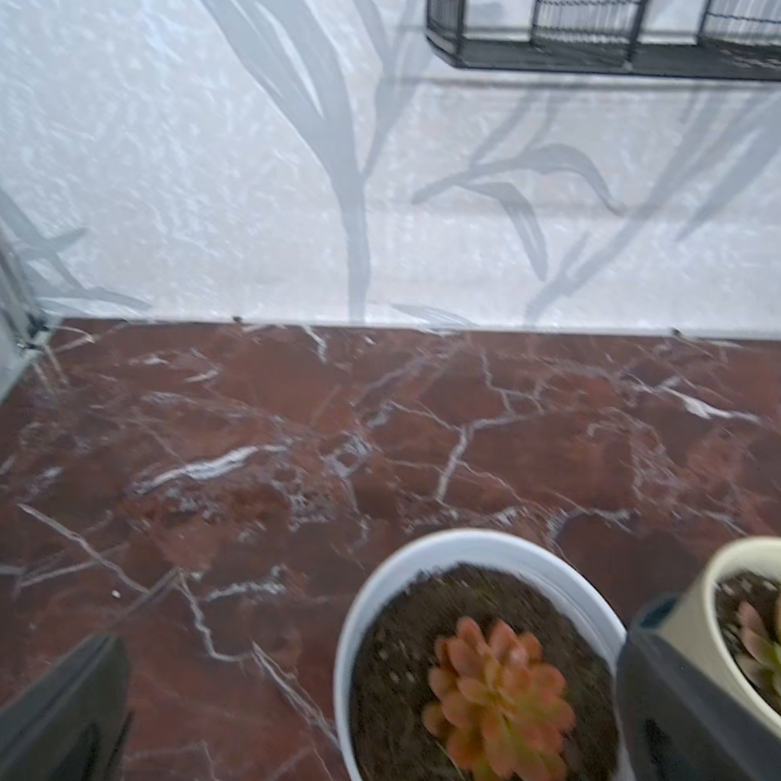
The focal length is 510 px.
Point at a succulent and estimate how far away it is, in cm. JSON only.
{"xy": [499, 715], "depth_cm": 21.1}
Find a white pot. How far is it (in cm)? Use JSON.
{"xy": [464, 546], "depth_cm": 26.0}
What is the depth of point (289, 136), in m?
0.474
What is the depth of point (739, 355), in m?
0.537
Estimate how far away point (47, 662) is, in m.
0.326
